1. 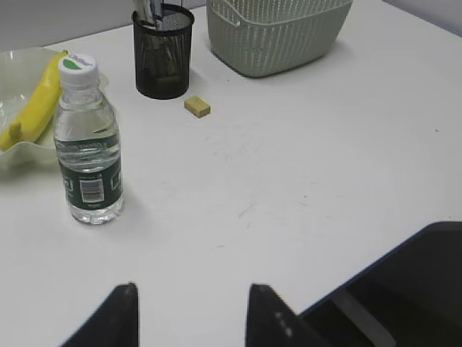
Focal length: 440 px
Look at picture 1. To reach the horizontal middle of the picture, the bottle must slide right.
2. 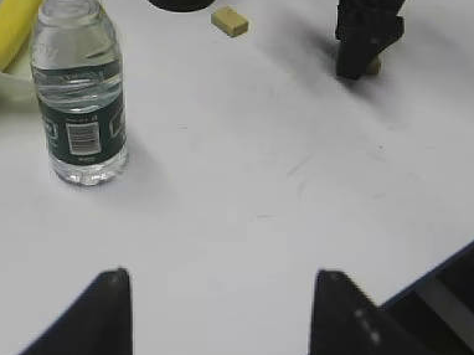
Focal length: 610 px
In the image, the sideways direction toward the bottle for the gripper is left.
